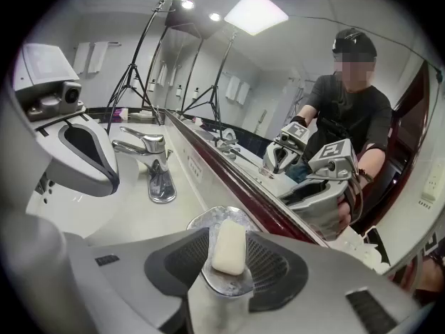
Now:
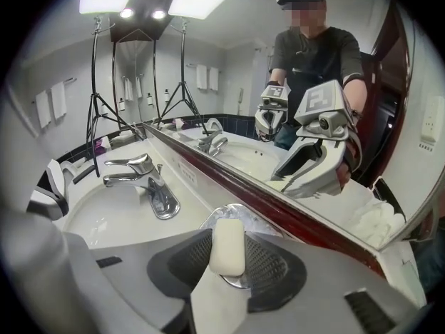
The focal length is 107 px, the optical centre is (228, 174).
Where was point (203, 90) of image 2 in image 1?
[230, 100]
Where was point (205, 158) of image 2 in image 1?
[219, 156]
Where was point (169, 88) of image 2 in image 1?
[200, 88]
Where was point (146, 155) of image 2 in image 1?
[162, 136]
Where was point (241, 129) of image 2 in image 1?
[253, 148]
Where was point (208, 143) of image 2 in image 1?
[222, 147]
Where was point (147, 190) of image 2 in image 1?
[149, 170]
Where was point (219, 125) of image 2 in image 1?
[233, 137]
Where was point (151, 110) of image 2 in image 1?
[176, 102]
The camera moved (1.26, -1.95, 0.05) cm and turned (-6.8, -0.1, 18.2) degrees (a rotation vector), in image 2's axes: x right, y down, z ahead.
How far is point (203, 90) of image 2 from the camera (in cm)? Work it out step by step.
In image 1: (230, 100)
Lens distortion: too large to triangulate
Depth by eye ≈ 139.2 cm
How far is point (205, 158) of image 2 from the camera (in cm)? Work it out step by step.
In image 1: (219, 156)
Lens distortion: small
Without the rotation = (219, 156) rotated by (6.8, 0.1, -18.2) degrees = (212, 147)
Disparity in y = 147 − 158 = -11 px
Pixels from centre = 147 − 174 = -27 px
Depth = (focal length × move down − pixels from centre × move ahead) ÷ disparity = (107 × (-1.95) − (-27) × 0.05) ÷ (-11) = (-208.65 − (-1.35)) ÷ (-11) = -207.3 ÷ (-11) = 18.8 cm
